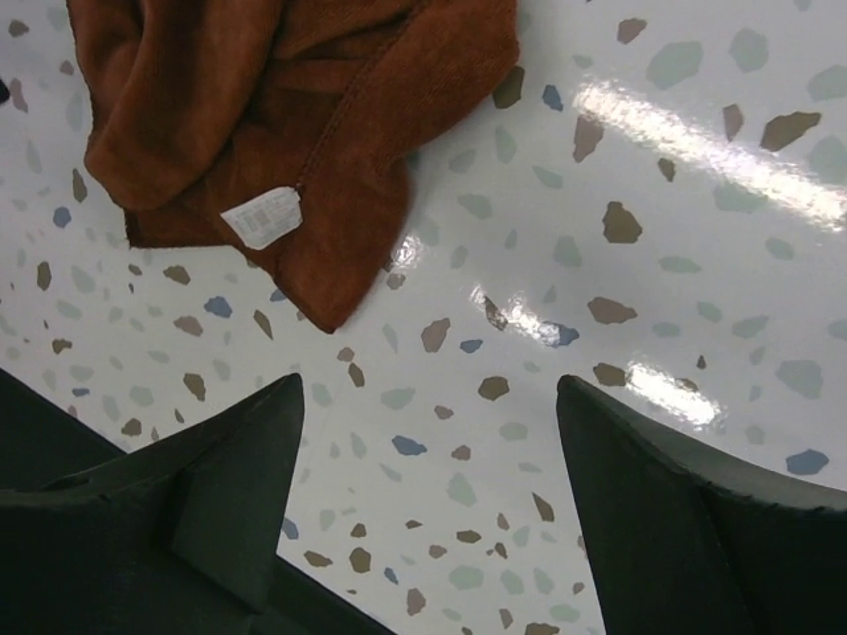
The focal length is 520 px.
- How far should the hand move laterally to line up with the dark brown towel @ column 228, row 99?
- left 0.084 meters
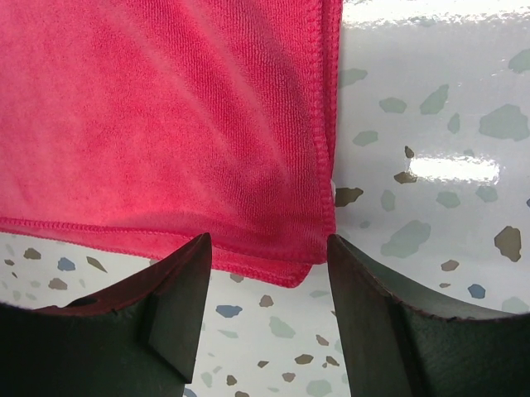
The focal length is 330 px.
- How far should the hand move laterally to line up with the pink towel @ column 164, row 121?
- left 0.056 meters
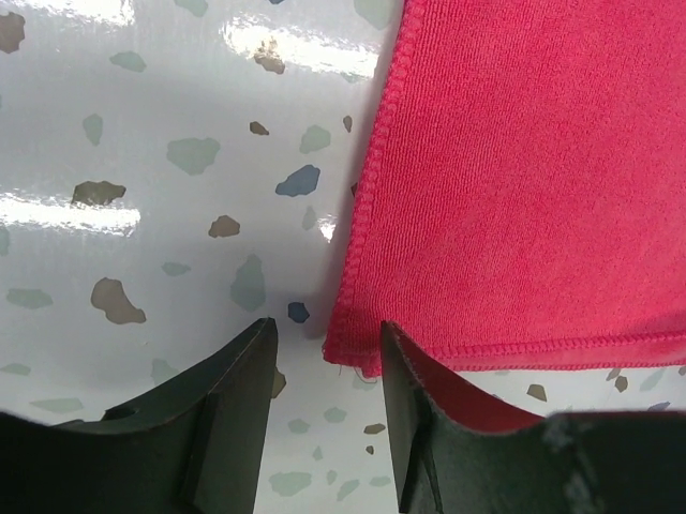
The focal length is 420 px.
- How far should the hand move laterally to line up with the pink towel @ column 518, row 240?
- right 0.078 meters
